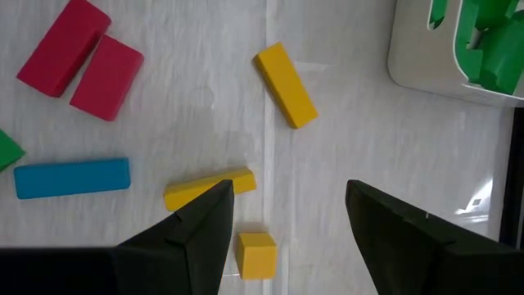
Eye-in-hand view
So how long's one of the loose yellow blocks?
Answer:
2.9 in
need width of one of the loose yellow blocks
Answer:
1.2 in
